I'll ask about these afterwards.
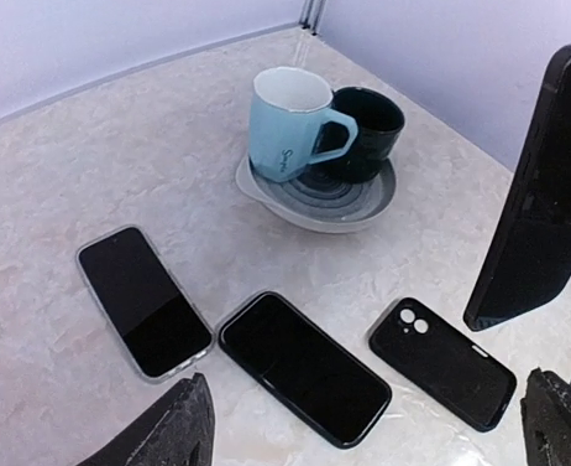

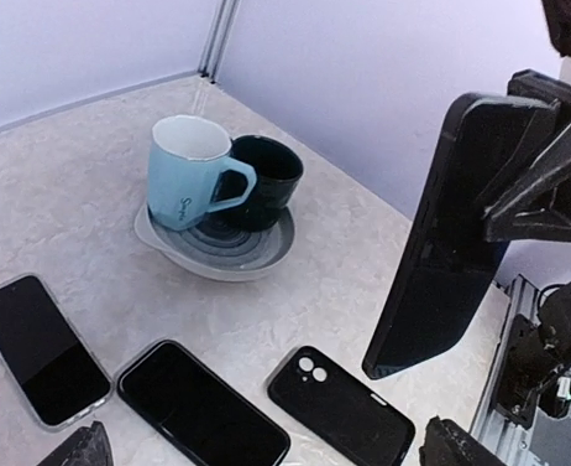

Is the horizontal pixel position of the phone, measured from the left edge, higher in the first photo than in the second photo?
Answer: yes
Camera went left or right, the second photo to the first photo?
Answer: left
